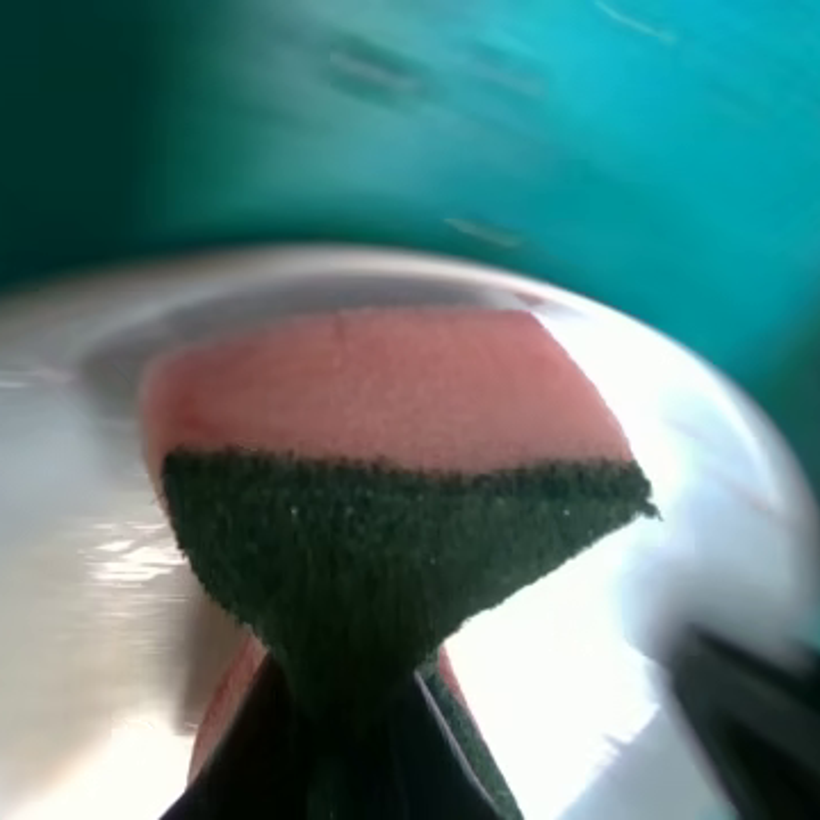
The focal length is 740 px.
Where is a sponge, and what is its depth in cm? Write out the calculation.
Position in the image: (388, 454)
Endpoints: (142, 398), (538, 578)
Apparent size = sqrt((538 - 142)^2 + (578 - 398)^2) = 435 px
Actual size: about 5.1 cm
Depth = focal length * actual size / apparent size = 740 * 5.1 / 435 = 8.7 cm
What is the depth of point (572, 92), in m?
0.09
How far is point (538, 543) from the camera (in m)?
0.08
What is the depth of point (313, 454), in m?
0.08
